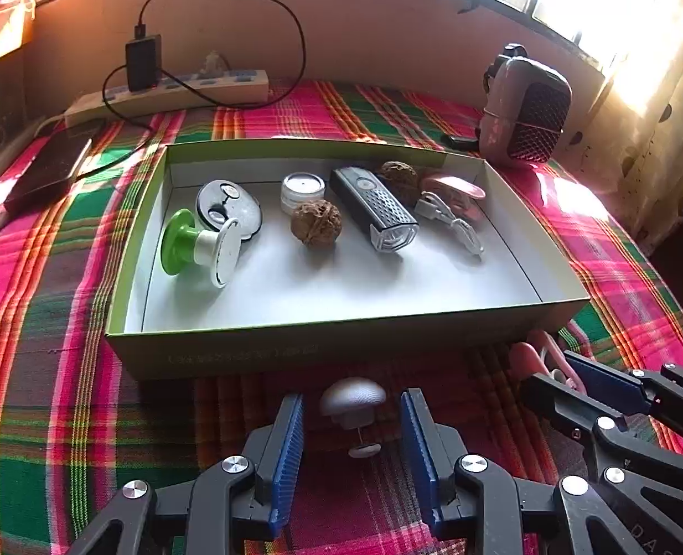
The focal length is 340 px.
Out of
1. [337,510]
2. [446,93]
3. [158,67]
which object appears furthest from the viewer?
[446,93]

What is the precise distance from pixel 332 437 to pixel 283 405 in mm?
34

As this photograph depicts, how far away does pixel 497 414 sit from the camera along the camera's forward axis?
142 mm

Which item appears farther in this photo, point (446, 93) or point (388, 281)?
point (446, 93)

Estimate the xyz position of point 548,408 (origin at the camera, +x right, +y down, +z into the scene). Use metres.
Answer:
(0.090, 0.055, 0.120)

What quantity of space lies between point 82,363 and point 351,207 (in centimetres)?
17.4

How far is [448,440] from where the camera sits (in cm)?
8.5

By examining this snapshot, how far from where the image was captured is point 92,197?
7.94 inches

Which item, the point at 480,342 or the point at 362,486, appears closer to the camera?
the point at 362,486

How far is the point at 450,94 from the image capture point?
51.1cm

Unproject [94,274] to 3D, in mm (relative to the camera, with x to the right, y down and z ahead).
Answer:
(-142, -5, 159)

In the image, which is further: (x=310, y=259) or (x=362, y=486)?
(x=310, y=259)

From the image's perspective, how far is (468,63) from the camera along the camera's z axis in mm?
467

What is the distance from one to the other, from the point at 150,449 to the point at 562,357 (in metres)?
0.189

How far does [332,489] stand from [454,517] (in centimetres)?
6.4

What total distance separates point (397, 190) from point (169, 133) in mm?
227

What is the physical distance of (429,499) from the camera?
0.067m

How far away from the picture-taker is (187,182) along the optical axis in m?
0.212

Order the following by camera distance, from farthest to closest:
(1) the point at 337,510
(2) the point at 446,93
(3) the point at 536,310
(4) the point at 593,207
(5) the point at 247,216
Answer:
(2) the point at 446,93 → (4) the point at 593,207 → (5) the point at 247,216 → (3) the point at 536,310 → (1) the point at 337,510

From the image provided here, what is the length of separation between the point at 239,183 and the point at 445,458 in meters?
0.210

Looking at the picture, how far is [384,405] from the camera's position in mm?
138

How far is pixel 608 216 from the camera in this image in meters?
0.357

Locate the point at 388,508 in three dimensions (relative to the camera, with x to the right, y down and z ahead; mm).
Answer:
(18, 88, 108)
